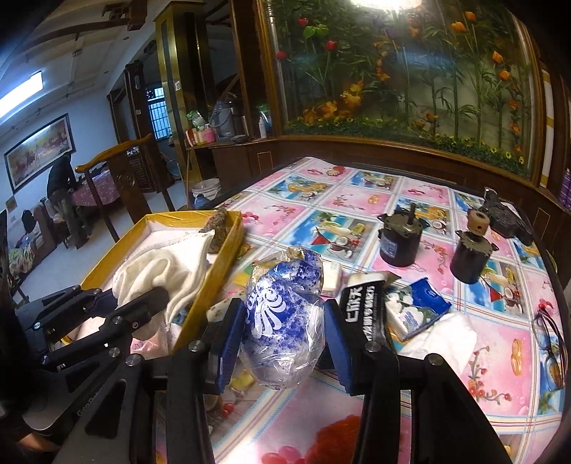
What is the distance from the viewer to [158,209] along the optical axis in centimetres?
275.2

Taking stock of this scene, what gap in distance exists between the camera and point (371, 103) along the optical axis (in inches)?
40.80

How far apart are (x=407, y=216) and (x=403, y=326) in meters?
0.17

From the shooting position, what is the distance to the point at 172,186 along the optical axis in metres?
3.44

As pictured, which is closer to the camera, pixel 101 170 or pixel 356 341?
pixel 356 341

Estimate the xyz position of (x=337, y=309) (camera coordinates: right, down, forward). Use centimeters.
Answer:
(2.8, 3.2, 10.6)

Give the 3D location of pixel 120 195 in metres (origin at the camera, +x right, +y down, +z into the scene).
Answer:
(-0.818, -0.262, 0.869)

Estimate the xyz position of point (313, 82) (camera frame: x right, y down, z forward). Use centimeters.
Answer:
(21.0, -109.7, 115.3)

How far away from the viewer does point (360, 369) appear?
0.07m

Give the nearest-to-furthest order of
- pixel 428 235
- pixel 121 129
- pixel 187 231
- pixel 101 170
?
pixel 428 235, pixel 187 231, pixel 101 170, pixel 121 129

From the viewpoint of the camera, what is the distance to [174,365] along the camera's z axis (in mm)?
62

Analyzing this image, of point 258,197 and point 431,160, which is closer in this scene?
point 258,197

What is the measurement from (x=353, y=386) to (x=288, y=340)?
0.05 metres

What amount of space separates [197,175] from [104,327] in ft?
7.65

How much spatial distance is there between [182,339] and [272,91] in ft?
5.38

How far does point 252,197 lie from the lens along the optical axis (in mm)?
510

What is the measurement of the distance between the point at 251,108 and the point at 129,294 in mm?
1752

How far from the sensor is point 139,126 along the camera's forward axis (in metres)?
2.68

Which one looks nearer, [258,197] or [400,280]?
[400,280]

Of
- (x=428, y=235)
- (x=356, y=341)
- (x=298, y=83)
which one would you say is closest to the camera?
(x=356, y=341)

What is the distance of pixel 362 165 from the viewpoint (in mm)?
667

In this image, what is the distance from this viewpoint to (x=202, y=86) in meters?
1.75

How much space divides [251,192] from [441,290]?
457 mm
